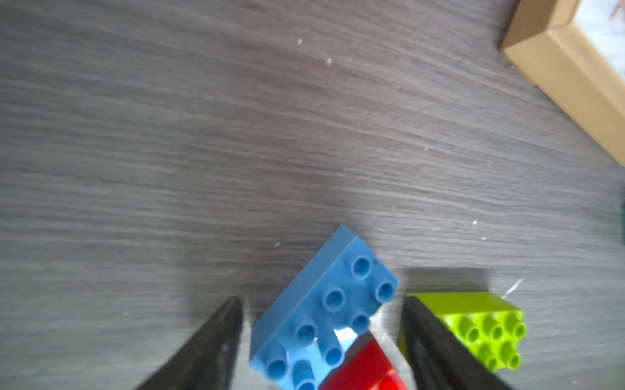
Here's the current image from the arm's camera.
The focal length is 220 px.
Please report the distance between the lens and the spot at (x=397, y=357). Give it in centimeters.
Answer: 8.1
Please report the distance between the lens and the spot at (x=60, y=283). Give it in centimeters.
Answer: 8.2
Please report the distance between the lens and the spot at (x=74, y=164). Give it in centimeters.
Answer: 8.0
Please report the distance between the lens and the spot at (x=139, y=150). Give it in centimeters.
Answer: 8.5
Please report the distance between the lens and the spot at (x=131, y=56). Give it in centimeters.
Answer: 8.1
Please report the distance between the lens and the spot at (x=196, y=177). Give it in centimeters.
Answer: 9.0
